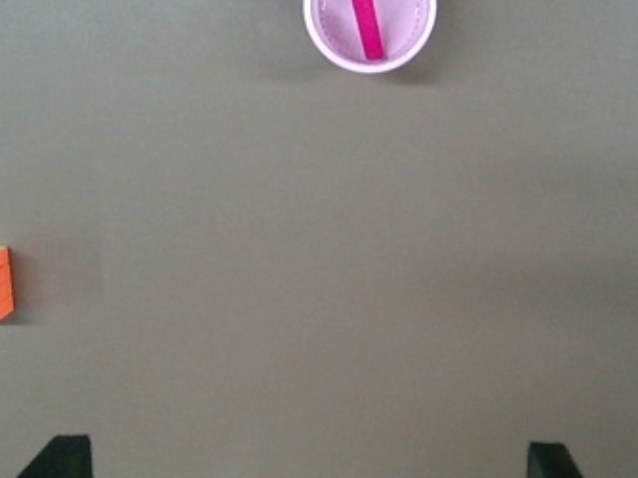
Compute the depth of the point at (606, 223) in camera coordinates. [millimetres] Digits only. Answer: 614
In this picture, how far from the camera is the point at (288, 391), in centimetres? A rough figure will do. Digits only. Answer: 67
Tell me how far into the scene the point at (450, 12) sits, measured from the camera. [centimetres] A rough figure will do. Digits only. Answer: 58
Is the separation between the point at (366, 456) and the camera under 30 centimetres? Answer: No.
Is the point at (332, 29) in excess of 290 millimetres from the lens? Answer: Yes.
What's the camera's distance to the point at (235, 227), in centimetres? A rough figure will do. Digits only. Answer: 64
